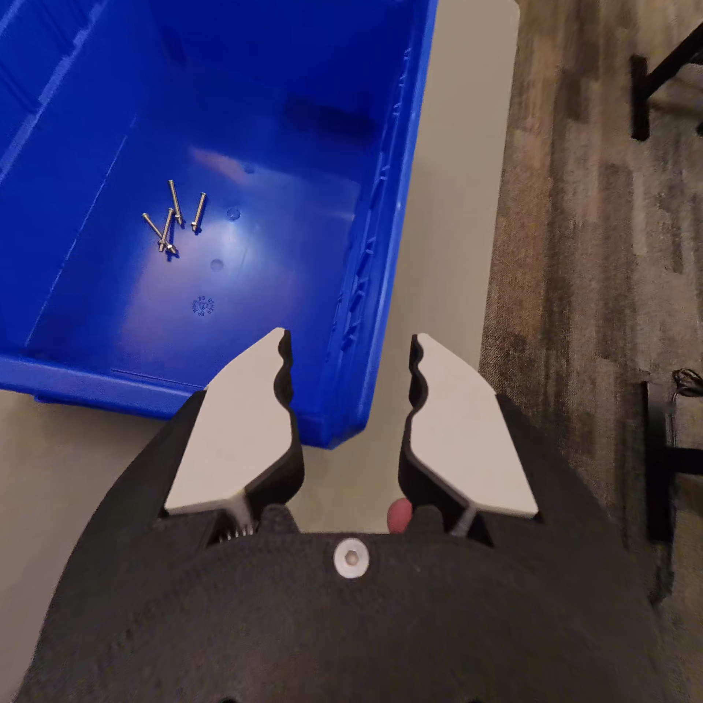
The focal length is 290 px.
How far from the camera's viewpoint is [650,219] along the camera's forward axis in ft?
4.484

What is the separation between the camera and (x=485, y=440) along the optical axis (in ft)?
0.250

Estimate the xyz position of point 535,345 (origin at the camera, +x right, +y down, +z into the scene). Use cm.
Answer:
(69.8, -2.4, 112.1)

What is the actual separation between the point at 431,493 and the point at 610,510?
1410 millimetres

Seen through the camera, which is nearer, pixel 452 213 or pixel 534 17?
pixel 452 213

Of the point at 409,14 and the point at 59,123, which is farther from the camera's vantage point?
the point at 409,14

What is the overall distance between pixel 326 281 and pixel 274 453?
6.81 inches

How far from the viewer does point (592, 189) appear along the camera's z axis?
1.344m

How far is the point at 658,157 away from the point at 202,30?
7.161ft

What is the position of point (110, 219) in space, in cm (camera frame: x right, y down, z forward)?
(-17.0, -9.3, 20.8)

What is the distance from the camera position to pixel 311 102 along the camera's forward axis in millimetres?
260

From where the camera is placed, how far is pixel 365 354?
0.122 metres

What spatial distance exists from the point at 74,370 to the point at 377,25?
29.1 cm

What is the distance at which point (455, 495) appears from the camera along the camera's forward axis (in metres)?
0.064

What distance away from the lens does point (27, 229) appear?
0.561 feet

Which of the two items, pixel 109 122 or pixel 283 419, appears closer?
pixel 283 419

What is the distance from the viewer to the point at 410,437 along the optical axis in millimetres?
77

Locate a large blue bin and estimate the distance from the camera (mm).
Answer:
[384,228], 139 mm
